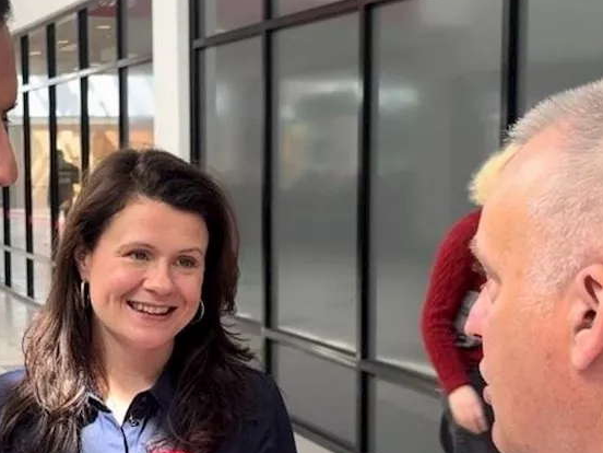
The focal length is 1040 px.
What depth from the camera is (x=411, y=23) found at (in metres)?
4.74

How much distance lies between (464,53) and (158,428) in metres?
3.12

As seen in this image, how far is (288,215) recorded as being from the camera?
228 inches

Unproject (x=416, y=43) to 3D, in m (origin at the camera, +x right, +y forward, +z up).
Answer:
(0.50, 4.71, 0.80)

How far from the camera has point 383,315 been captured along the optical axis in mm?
4981

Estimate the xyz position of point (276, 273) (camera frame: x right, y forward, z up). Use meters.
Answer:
(-0.14, 5.93, -0.26)

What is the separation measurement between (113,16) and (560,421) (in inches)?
308

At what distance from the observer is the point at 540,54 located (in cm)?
406

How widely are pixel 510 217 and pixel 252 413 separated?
88cm

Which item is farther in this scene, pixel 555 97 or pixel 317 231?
pixel 317 231

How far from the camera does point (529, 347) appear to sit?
86 cm

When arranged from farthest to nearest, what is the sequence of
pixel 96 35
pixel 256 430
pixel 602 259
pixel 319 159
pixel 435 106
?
pixel 96 35 > pixel 319 159 > pixel 435 106 > pixel 256 430 > pixel 602 259

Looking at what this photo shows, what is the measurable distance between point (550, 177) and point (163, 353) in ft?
3.38

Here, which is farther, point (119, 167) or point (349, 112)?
point (349, 112)

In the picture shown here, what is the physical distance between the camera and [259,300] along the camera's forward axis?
6136mm

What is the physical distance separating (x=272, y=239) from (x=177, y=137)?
1208 mm

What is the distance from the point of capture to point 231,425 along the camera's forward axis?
5.36 feet

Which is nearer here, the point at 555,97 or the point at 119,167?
the point at 555,97

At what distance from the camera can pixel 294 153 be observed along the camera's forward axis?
571cm

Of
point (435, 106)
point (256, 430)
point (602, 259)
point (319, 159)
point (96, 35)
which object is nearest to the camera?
point (602, 259)

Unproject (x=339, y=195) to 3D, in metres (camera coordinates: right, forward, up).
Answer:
(0.18, 5.31, 0.15)

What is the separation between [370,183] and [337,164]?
0.35 m

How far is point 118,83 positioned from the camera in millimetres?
8195
